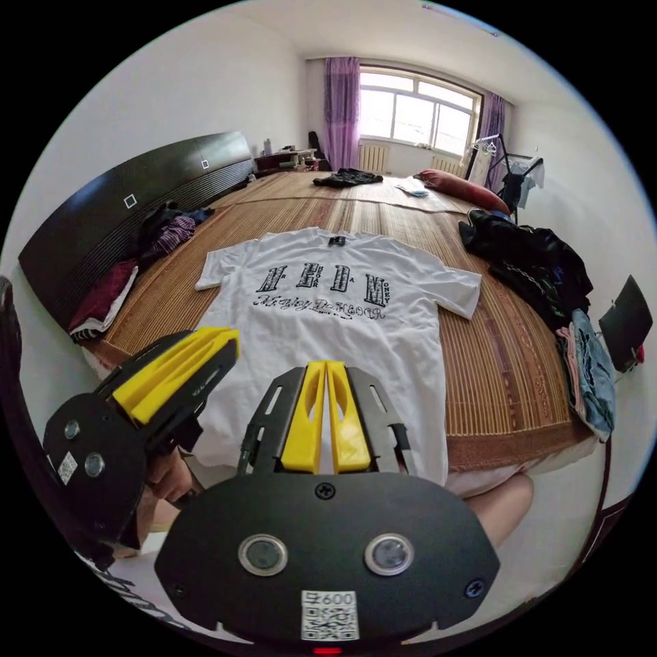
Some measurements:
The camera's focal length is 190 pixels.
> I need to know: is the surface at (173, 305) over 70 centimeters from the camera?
No.
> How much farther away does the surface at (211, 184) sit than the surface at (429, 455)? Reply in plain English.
The distance from the camera to the surface at (211, 184) exceeds that to the surface at (429, 455) by 78.0 centimeters.
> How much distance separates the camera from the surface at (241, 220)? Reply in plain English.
In camera coordinates, the surface at (241, 220) has a depth of 68.6 centimeters.
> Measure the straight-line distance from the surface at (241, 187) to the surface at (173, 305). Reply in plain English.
Measured point to point, the surface at (241, 187) and the surface at (173, 305) are 138.6 centimeters apart.
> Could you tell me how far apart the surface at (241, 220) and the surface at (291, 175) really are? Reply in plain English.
From the surface at (241, 220) to the surface at (291, 175) it is 99.2 centimeters.
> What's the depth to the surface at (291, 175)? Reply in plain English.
In this image, the depth of the surface at (291, 175) is roughly 123.7 centimeters.
